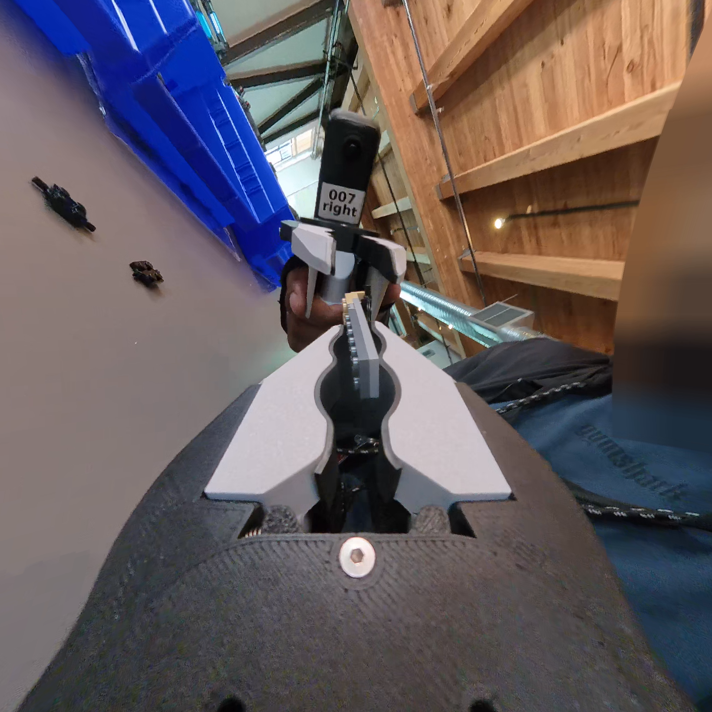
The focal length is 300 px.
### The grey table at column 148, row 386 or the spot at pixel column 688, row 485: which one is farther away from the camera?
the spot at pixel column 688, row 485

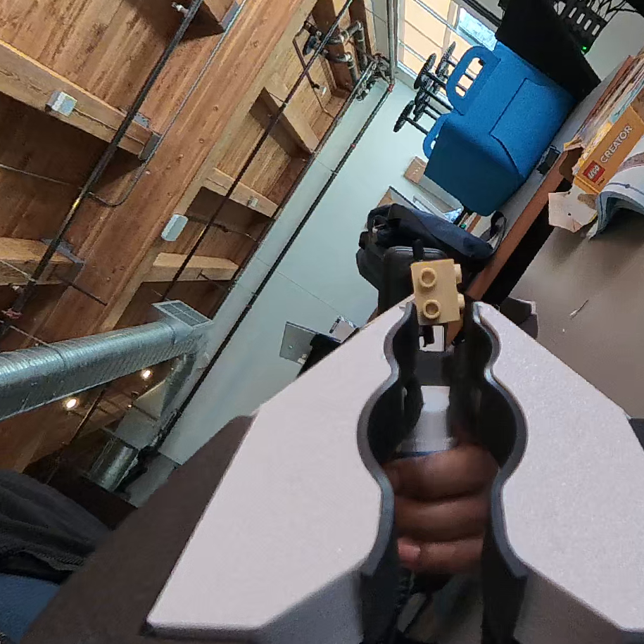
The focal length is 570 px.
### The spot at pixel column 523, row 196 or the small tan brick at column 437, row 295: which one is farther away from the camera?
the spot at pixel column 523, row 196

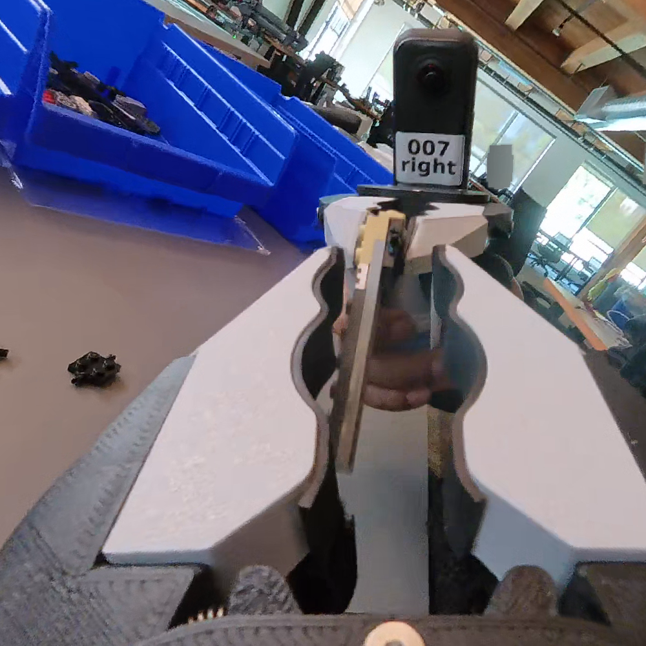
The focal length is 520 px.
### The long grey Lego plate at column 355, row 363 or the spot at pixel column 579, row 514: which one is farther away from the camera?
the long grey Lego plate at column 355, row 363

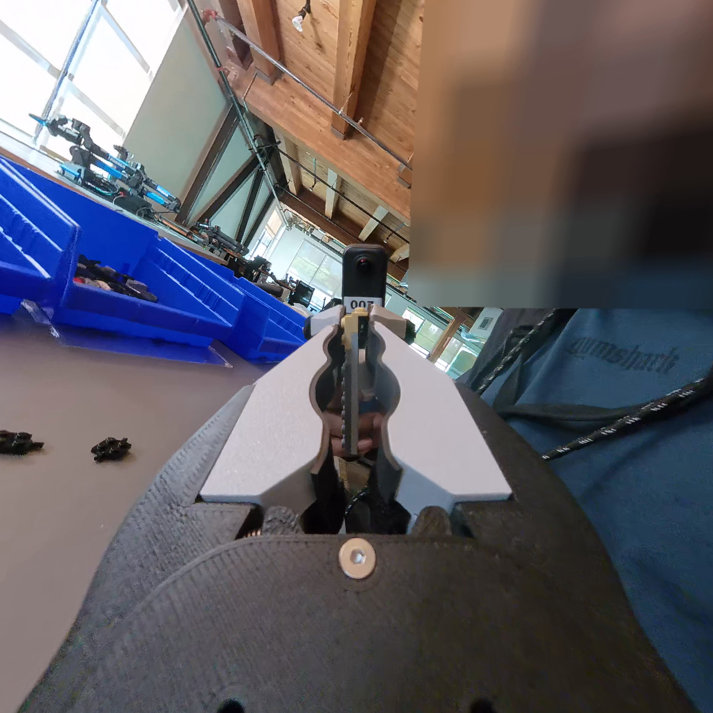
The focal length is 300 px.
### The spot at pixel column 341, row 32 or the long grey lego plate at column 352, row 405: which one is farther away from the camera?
the spot at pixel column 341, row 32

